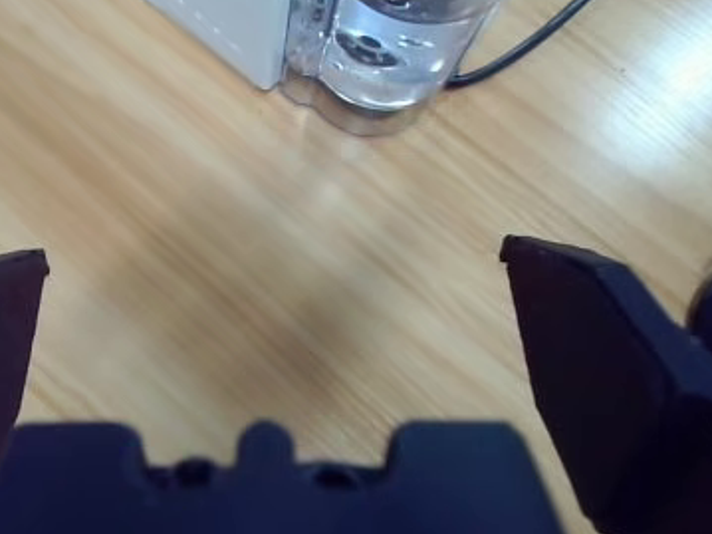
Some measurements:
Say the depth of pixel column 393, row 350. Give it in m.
It's roughly 0.276 metres from the lens.
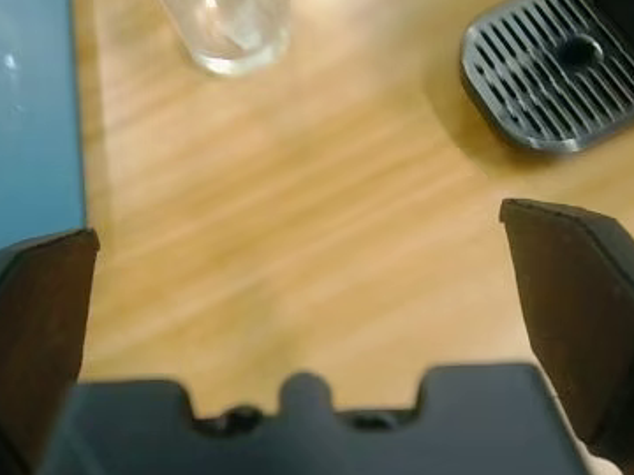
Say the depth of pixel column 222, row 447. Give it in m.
It's roughly 0.050 metres from the lens.
